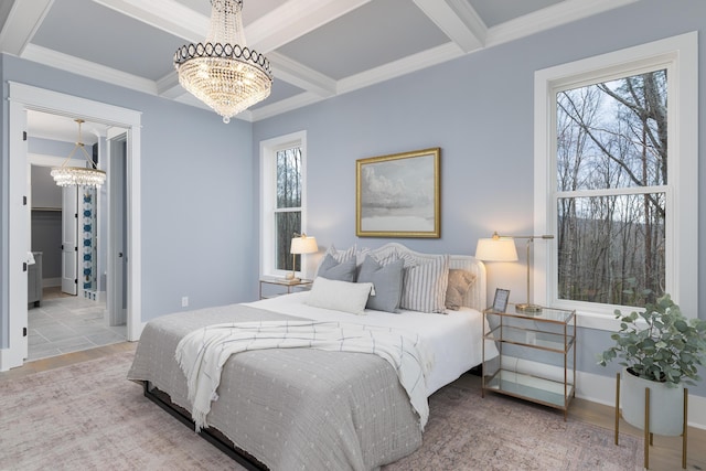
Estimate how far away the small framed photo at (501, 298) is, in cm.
281.4
